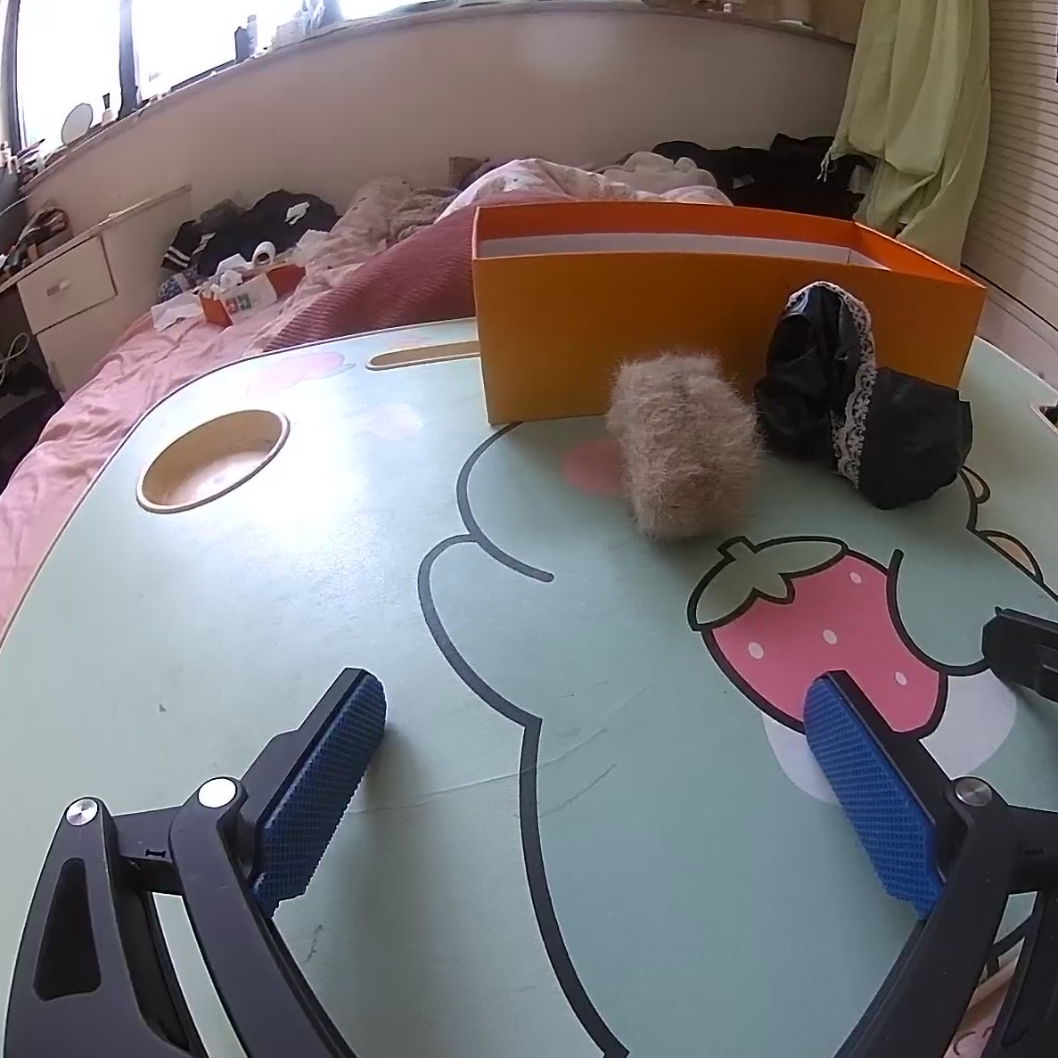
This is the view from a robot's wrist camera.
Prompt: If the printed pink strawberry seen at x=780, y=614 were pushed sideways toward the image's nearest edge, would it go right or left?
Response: Right.

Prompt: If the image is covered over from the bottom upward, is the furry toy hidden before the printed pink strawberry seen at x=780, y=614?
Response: No.

